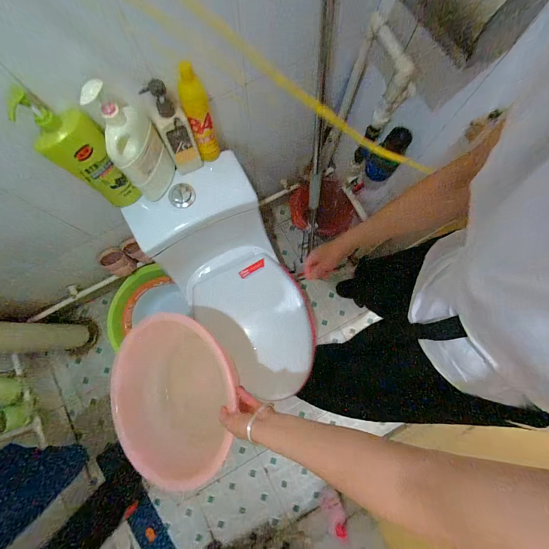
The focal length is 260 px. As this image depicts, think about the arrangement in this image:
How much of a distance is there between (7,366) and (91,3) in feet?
4.086

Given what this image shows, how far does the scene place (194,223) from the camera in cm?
71.9

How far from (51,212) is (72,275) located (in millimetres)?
385

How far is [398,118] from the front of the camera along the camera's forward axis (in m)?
0.703

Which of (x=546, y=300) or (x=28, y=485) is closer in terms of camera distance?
(x=546, y=300)

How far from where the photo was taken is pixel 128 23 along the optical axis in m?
0.437

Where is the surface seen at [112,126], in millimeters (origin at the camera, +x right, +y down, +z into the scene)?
(-314, -286, 508)

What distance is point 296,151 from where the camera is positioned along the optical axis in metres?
1.027

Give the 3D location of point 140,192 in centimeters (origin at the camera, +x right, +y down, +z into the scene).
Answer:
(-34.1, -20.8, 66.9)

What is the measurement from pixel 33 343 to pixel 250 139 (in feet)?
3.951

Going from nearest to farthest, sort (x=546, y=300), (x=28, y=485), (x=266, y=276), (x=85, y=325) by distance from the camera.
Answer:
(x=546, y=300)
(x=28, y=485)
(x=266, y=276)
(x=85, y=325)

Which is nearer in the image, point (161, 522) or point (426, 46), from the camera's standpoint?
point (426, 46)

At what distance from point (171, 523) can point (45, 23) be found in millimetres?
1600

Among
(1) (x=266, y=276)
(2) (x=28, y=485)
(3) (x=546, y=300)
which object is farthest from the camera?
(1) (x=266, y=276)

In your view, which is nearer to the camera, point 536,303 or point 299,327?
point 536,303

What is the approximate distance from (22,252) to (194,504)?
1153 mm

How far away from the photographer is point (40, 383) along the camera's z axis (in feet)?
3.560

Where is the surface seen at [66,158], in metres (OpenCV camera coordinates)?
(-0.411, -0.230, 0.521)

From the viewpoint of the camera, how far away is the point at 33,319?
41.32 inches

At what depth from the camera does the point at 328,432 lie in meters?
0.388

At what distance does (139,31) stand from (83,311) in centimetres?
120.5

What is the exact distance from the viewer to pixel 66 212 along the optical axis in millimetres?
730

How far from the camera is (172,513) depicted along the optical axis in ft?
3.649
